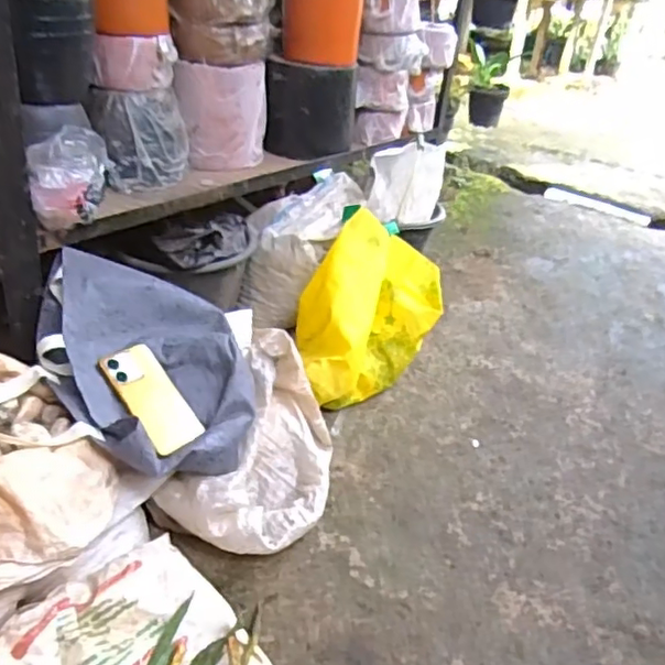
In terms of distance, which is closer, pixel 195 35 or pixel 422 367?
pixel 195 35

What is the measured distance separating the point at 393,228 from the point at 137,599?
0.834m

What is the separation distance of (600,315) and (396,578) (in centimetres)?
93.7

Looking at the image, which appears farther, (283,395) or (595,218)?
(595,218)

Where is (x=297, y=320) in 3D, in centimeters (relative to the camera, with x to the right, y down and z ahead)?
(-6.6, -2.2, 124.2)

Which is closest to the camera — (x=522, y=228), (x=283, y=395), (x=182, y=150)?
(x=283, y=395)

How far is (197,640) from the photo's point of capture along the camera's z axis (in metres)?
0.774

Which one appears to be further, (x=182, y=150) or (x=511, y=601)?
(x=182, y=150)

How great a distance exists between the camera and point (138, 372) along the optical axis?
2.983ft

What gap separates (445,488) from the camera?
1043 mm

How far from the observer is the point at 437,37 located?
1.489 metres

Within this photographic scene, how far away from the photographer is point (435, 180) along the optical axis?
4.841 feet

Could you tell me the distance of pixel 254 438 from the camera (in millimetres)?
985

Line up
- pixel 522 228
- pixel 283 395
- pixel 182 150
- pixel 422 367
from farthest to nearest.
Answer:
pixel 522 228 > pixel 422 367 > pixel 182 150 > pixel 283 395

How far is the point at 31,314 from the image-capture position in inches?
37.20

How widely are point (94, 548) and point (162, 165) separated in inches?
25.80

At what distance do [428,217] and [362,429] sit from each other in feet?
1.913

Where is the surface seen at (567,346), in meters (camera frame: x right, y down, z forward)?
(0.515, 0.030, 1.426)

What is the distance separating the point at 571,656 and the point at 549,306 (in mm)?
922

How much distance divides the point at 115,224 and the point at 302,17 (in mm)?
553

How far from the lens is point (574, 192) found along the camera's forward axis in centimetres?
232.7

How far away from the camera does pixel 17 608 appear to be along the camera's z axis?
2.391 ft

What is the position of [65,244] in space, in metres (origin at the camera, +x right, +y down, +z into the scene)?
(-0.391, -0.128, 0.957)
